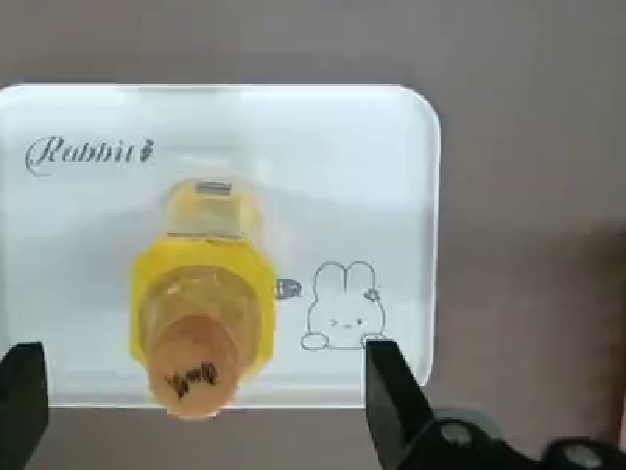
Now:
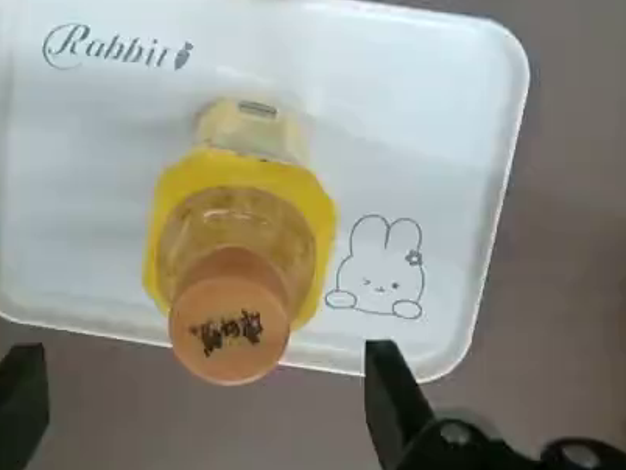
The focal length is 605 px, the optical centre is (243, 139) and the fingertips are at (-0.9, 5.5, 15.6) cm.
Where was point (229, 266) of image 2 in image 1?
[190, 329]
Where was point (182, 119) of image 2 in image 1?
[153, 201]
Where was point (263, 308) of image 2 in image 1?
[217, 359]
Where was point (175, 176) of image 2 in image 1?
[144, 262]
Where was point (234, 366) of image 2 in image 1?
[200, 404]
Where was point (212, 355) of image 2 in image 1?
[183, 398]
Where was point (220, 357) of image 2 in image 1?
[189, 398]
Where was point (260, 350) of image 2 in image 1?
[218, 390]
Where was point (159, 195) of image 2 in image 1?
[135, 277]
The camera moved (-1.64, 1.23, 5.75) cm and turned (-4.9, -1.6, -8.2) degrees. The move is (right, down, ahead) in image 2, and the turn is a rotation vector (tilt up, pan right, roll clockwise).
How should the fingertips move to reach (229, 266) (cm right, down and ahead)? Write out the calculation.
Match in image 1: (190, 329)
Lens distortion: small
Corrected for the turn = (190, 329) rotated by (4.9, 1.6, 8.2) degrees = (186, 265)
Parallax in x = 186 - 229 = -43 px
Pixels from centre = 186 - 243 = -57 px
Depth = (focal length × move right - pixels from centre × move ahead) / parallax = (605 × (-1.64) - (-57) × 5.75) / (-43) = (-992.2 - (-327.75)) / (-43) = -664.45 / (-43) = 15.5 cm
Right of the camera = (x - centre x) × depth / focal length = (229 - 243) × 15.5 / 605 = -0.4 cm
Down from the camera = (y - centre y) × depth / focal length = (266 - 139) × 15.5 / 605 = 3.3 cm
Offset = (right, down, depth) - fingertips = (-0.4, 3.3, 15.5) - (-0.9, 5.5, 15.6) = (0.5, -2.2, -0.1) cm
Would the fingertips close on that exact spot? no
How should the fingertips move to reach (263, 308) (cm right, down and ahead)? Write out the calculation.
Match in image 1: (217, 359)
Lens distortion: small
Corrected for the turn = (217, 359) rotated by (4.9, 1.6, 8.2) degrees = (208, 297)
Parallax in x = 208 - 263 = -55 px
Pixels from centre = 208 - 243 = -35 px
Depth = (focal length × move right - pixels from centre × move ahead) / parallax = (605 × (-1.64) - (-35) × 5.75) / (-55) = (-992.2 - (-201.25)) / (-55) = -790.95 / (-55) = 14.4 cm
Right of the camera = (x - centre x) × depth / focal length = (263 - 243) × 14.4 / 605 = 0.5 cm
Down from the camera = (y - centre y) × depth / focal length = (308 - 139) × 14.4 / 605 = 4.0 cm
Offset = (right, down, depth) - fingertips = (0.5, 4.0, 14.4) - (-0.9, 5.5, 15.6) = (1.4, -1.5, -1.2) cm
Would the fingertips close on that exact spot? maybe
